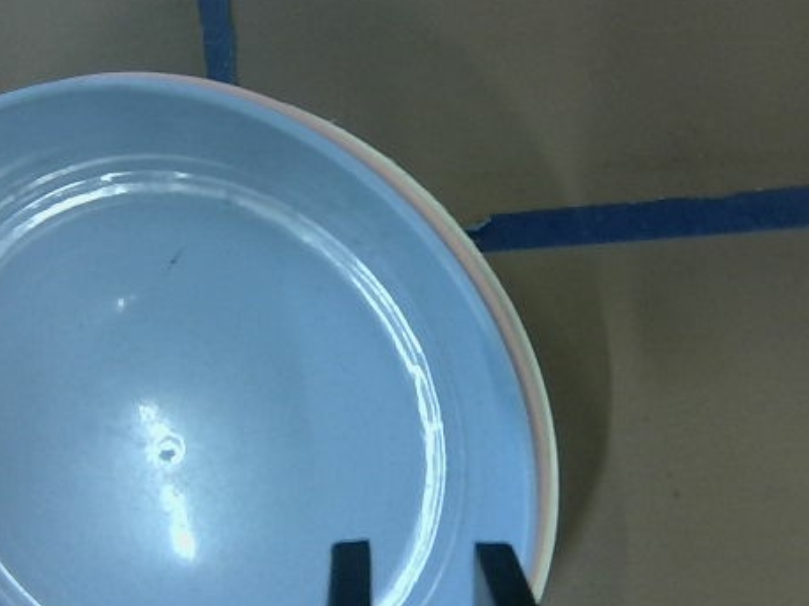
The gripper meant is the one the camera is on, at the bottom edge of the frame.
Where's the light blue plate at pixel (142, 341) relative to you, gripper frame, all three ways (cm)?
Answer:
7.6 cm left, 3.6 cm up and 8.4 cm forward.
